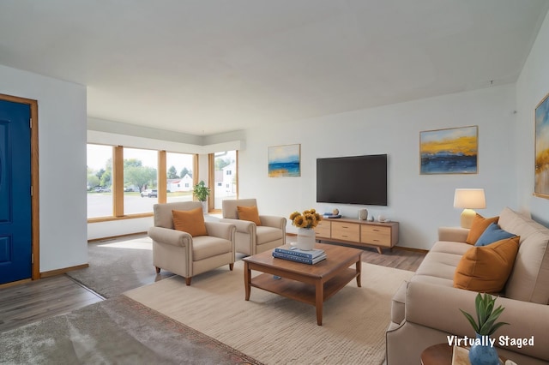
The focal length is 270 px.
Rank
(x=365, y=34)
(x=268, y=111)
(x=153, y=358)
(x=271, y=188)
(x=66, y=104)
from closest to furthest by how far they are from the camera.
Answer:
(x=153, y=358) < (x=365, y=34) < (x=66, y=104) < (x=268, y=111) < (x=271, y=188)

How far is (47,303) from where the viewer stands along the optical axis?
2820 mm

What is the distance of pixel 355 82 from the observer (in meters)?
3.82

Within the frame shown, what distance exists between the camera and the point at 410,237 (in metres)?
4.75

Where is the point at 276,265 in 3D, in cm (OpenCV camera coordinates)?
(2, 81, 267)

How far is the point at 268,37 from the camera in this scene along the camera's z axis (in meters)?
2.61

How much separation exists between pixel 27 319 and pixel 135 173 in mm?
4564

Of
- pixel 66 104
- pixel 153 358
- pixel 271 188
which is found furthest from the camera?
pixel 271 188

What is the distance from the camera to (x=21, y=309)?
8.82ft

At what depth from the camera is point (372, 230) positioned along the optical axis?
469 centimetres

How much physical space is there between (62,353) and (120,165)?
16.7 feet

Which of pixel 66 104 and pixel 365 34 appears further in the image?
pixel 66 104

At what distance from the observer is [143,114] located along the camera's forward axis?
18.1ft

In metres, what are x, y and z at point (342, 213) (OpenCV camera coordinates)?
(1.38, 0.63, 5.52)

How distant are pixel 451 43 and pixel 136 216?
6.74m

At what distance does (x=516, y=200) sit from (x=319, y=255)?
315 cm

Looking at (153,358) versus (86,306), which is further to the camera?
(86,306)

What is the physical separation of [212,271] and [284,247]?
1278 mm

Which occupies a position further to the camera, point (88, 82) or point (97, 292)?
point (88, 82)

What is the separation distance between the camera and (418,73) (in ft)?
11.5

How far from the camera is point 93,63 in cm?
320

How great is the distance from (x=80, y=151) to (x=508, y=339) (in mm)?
4846

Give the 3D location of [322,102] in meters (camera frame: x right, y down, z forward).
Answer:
(0.83, -1.40, 4.75)
